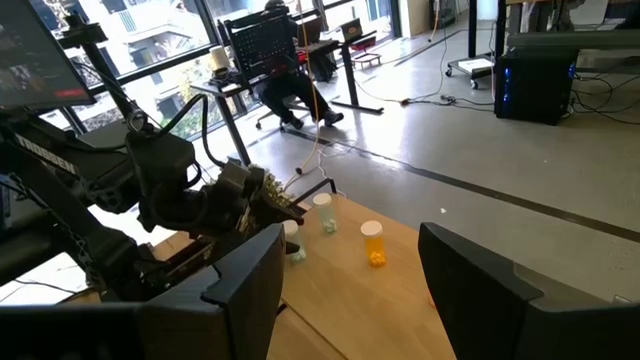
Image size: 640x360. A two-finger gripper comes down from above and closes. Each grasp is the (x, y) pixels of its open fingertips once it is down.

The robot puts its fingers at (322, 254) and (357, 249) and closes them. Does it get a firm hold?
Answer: No

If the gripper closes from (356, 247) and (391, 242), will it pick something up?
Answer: Yes

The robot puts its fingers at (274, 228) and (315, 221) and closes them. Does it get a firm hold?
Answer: No

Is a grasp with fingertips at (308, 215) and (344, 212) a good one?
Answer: Yes

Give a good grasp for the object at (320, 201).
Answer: [[311, 218], [340, 210]]

